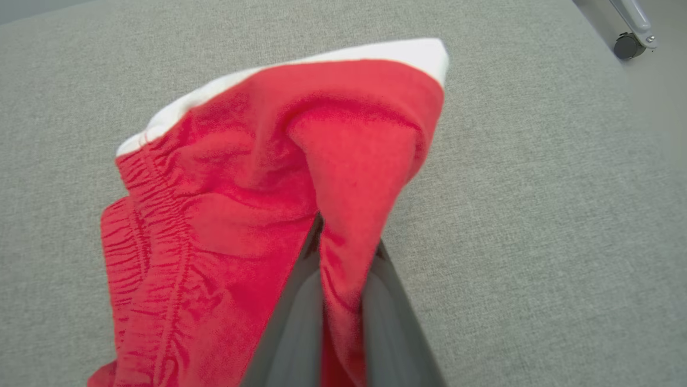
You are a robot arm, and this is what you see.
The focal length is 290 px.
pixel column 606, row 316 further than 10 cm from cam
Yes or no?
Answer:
Yes.
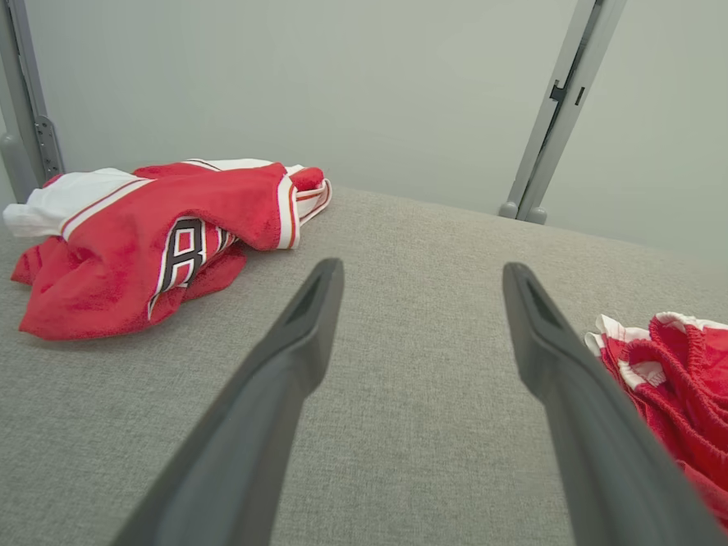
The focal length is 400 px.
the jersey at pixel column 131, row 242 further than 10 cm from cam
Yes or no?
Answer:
Yes.
